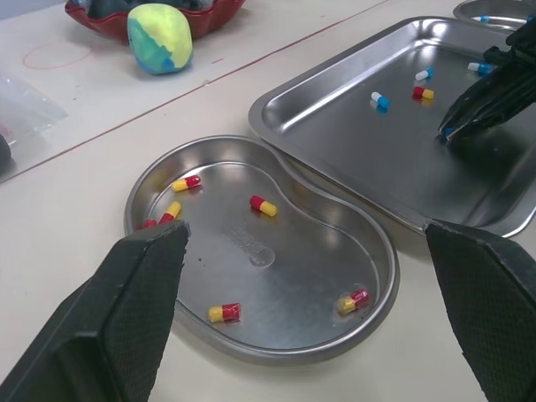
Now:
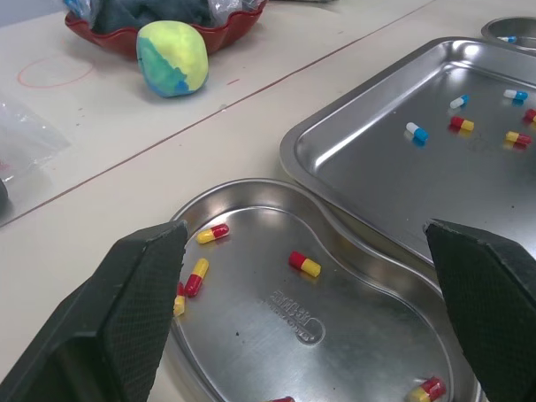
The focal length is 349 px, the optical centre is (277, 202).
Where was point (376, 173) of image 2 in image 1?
[338, 135]
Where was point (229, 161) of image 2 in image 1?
[207, 126]
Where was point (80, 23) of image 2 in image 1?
[78, 9]
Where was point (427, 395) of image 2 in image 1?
[353, 301]
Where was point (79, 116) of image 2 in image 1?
[76, 92]
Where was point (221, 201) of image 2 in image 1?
[195, 156]
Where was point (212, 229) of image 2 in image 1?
[185, 179]
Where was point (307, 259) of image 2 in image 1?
[265, 202]
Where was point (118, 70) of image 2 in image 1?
[114, 53]
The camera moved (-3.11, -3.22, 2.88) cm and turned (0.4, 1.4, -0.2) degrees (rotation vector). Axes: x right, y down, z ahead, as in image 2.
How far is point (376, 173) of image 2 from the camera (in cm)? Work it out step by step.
Same point in image 1: (338, 135)
Lens distortion: small
With the camera's turn undone = (338, 135) rotated by (-0.4, -1.4, 0.2) degrees = (329, 138)
Disparity in x = 329 − 376 = -47 px
Pixels from centre = 329 − 277 = 52 px
Depth = (focal length × move right − pixels from centre × move ahead) ÷ disparity = (349 × (-3.11) − 52 × 2.88) ÷ (-47) = (-1085.39 − 149.76) ÷ (-47) = -1235.15 ÷ (-47) = 26.3 cm
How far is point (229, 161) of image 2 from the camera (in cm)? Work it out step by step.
Same point in image 1: (207, 126)
Lens distortion: small
With the camera's turn undone = (207, 126) rotated by (-0.4, -1.4, 0.2) degrees = (198, 128)
Disparity in y = 128 − 161 = -33 px
Pixels from centre = 128 − 202 = -74 px
Depth = (focal length × move down − pixels from centre × move ahead) ÷ disparity = (349 × (-3.22) − (-74) × 2.88) ÷ (-33) = (-1123.78 − (-213.12)) ÷ (-33) = -910.66 ÷ (-33) = 27.6 cm
